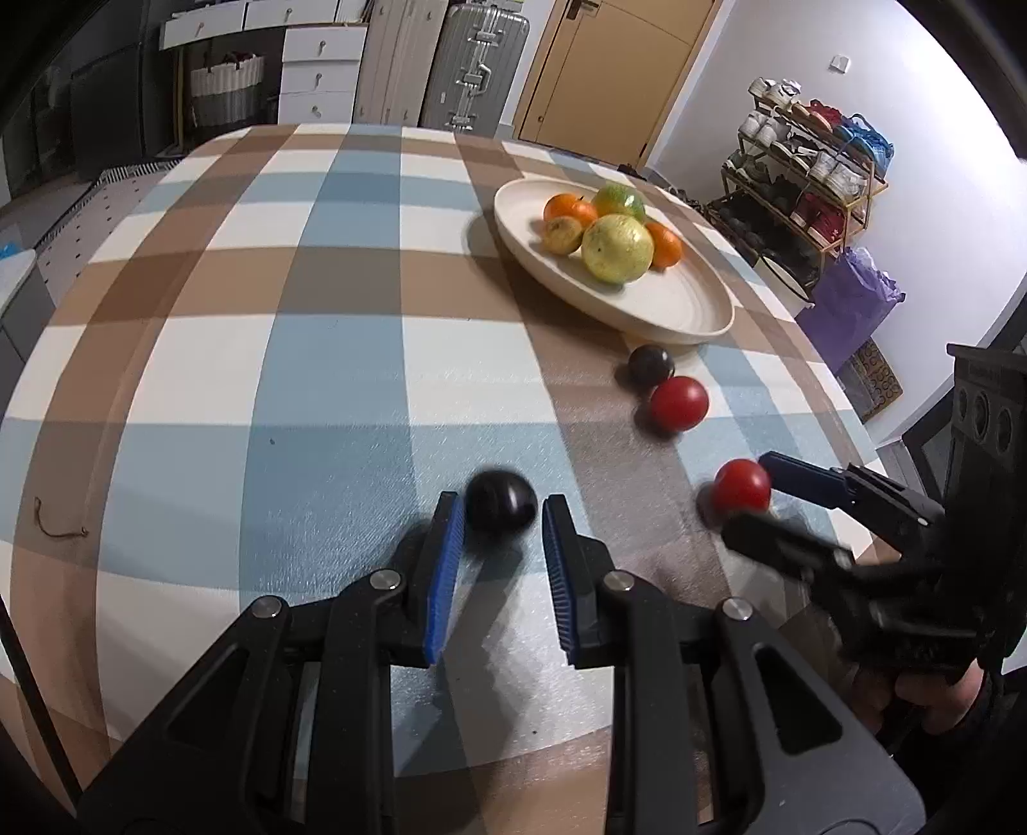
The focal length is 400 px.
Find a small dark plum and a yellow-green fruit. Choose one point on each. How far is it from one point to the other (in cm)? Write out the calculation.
Small dark plum: pixel (501, 514), depth ≈ 13.2 cm
Yellow-green fruit: pixel (618, 248), depth ≈ 26.3 cm
Offset across the image ≈ 17.2 cm
Depth offset = 26.3 − 13.2 = 13.1 cm
Distance = √(offset across the image² + depth offset²) = √(17.2² + 13.1²) = 21.6 cm
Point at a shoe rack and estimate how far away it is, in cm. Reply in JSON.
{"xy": [803, 187], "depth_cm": 134.8}
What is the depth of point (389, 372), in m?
0.195
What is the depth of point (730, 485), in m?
0.187
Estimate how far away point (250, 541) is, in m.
0.125
